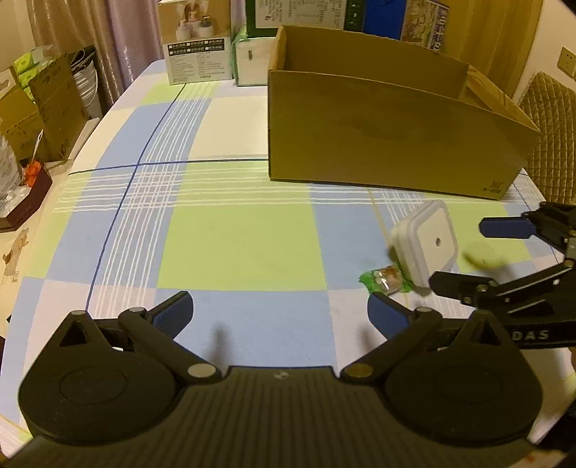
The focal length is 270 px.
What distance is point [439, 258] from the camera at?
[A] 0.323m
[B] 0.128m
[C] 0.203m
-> C
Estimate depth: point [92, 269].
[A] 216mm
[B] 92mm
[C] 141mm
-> A
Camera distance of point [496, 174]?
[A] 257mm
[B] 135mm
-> A
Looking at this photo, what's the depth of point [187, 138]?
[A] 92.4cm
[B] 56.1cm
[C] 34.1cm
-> C
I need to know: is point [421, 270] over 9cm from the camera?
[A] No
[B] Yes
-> B
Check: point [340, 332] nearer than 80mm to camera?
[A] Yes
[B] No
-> B
